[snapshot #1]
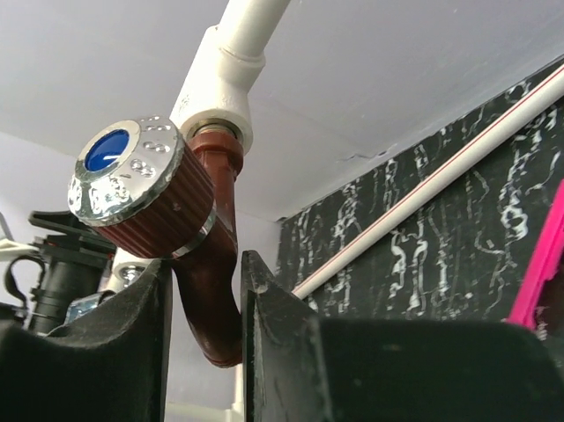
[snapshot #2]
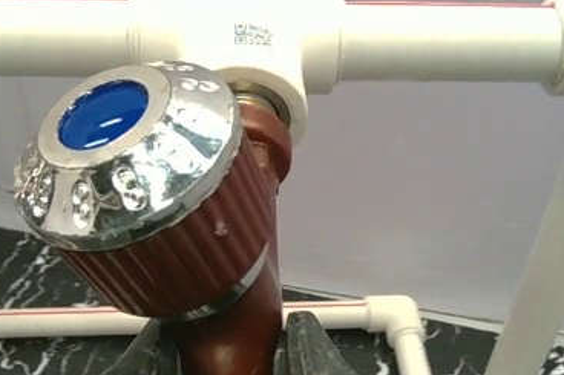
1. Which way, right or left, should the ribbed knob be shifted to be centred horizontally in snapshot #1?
Right.
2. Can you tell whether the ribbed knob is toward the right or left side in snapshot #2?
Left.
